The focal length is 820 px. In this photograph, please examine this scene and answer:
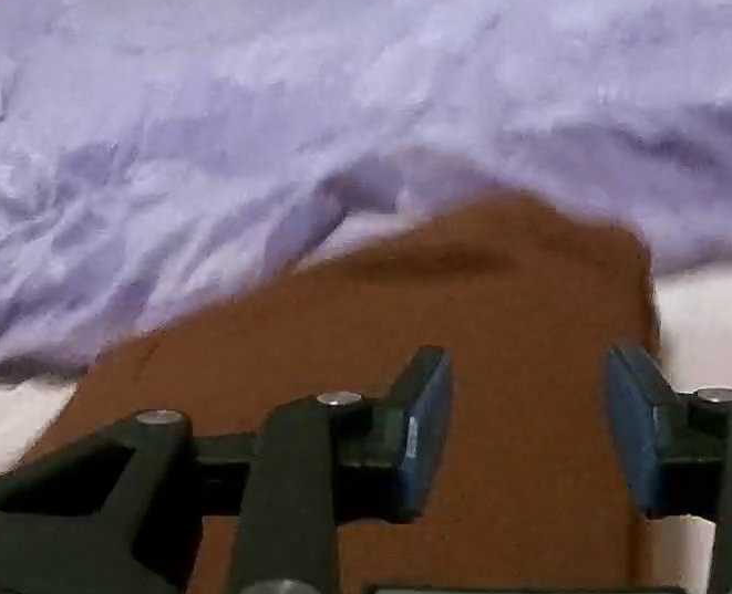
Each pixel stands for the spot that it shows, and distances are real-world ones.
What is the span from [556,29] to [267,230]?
31.0 cm

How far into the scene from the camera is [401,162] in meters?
0.537

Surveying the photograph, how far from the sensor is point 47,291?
554 mm

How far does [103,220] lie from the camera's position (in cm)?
60.7

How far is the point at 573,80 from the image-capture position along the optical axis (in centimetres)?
59.4

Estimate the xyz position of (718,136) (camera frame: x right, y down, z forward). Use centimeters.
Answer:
(21.5, -9.6, 46.9)

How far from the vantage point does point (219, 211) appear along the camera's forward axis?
574 millimetres

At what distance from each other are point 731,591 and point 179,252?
1.713 ft

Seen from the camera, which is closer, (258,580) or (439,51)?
(258,580)

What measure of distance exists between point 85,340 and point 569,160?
338 millimetres

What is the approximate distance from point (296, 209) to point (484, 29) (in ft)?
0.924

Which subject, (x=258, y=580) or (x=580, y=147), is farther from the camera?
(x=580, y=147)

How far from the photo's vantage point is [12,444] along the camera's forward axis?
0.497 metres

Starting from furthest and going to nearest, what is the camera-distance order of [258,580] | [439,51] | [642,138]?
[439,51], [642,138], [258,580]

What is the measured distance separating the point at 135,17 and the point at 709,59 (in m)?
1.146

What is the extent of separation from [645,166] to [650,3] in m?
0.228

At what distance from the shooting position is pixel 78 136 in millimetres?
756

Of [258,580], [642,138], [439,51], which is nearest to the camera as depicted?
[258,580]

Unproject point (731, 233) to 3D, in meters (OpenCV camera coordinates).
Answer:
(0.215, -0.034, 0.456)

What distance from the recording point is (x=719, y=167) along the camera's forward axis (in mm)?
467

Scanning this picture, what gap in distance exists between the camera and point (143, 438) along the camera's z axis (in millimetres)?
93

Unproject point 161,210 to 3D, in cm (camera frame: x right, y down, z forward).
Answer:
(-15.4, -6.0, 60.5)
